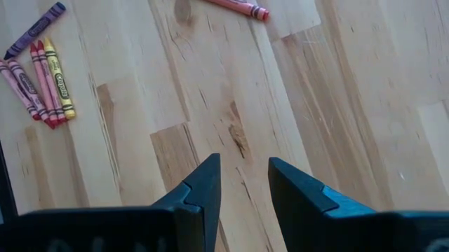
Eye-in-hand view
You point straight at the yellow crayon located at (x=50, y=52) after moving 7.9 inches to the left and 1.8 inches up.
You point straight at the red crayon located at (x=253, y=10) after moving 0.4 inches to the right and 3.2 inches up.
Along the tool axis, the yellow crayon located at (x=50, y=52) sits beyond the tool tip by 6.2 inches.
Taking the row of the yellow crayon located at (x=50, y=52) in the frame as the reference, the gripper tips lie below it.
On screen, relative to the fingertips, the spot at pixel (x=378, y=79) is higher.
